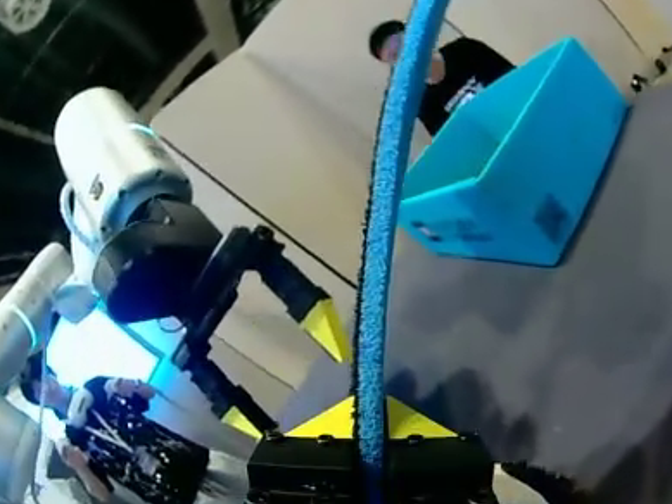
[request] Is point [182, 128] nearer to the point the photo was taken from than point [254, 363]? Return a boolean.
[reply] True
[request] Is point [304, 392] nearer to the point the photo was taken from than point [358, 94]? Return a boolean.
[reply] True
[request] Is point [151, 63] nearer to the point the photo was taken from than point [538, 187]? Return a boolean.
[reply] False
[request] Roughly how far is point [332, 258] from point [182, 128] in the actual scene (centimeters)? Round it.
[reply] 97 cm
[request] Let me check the distance from point [538, 187] to point [358, 94]. Report lengths in centimeters. Round it.
[reply] 164 cm
[request] What's the distance to point [332, 258] from the camera position (centimeters)? Round it.
[reply] 170 cm
